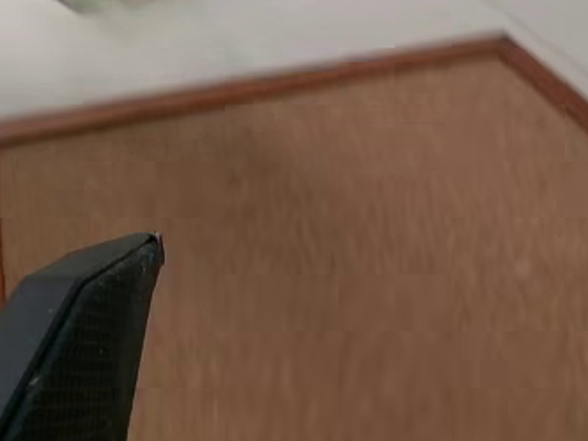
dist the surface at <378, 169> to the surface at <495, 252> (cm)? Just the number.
6.4

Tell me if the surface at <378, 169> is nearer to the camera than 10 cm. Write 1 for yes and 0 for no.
0

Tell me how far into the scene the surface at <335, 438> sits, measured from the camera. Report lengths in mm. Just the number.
201

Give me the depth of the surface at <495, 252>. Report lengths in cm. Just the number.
25.8

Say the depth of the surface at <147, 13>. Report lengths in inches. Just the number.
16.8

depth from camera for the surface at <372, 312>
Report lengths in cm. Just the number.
23.6

